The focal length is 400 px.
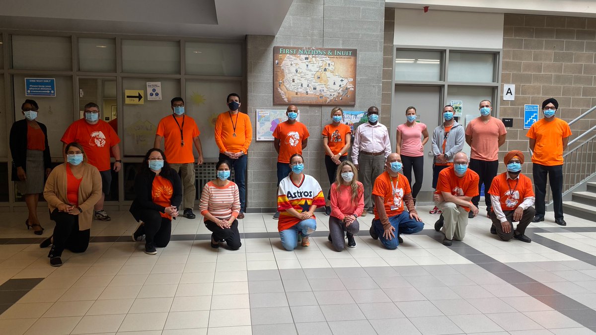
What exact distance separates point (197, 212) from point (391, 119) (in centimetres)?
376

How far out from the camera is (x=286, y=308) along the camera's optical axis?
306 centimetres

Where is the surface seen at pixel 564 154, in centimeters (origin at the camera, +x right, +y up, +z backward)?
(511, 26, -773)

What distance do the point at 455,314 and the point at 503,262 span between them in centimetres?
160

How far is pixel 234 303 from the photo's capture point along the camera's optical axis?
3.14 metres

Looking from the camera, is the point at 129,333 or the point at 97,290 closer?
the point at 129,333

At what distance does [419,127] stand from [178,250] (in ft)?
13.9

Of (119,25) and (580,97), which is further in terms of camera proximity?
(580,97)

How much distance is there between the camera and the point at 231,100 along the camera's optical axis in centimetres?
607

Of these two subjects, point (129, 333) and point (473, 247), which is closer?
point (129, 333)

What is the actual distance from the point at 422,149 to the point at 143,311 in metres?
5.14

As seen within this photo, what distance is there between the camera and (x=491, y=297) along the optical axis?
3.32 metres

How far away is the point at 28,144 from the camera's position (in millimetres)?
5305

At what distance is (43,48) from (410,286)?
6545mm

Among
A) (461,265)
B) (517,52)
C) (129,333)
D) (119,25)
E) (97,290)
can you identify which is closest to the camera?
(129,333)

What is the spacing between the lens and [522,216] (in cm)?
493

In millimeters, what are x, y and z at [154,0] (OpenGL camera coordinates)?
(-2096, 2441, -5898)

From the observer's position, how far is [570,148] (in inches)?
305

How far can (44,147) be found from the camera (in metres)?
5.45

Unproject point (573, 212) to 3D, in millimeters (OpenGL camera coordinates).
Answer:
(4562, -749, -6680)

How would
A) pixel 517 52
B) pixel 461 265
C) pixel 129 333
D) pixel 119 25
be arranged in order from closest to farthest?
pixel 129 333 → pixel 461 265 → pixel 119 25 → pixel 517 52

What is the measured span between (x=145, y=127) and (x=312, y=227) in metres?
3.76

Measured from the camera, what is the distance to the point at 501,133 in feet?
20.9
